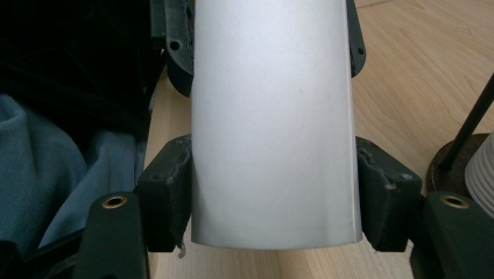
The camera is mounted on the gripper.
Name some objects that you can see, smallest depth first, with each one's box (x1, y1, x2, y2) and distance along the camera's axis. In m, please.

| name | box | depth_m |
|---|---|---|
| white ribbed object | [465, 133, 494, 219] | 0.164 |
| dark wooden stand | [426, 74, 494, 198] | 0.188 |

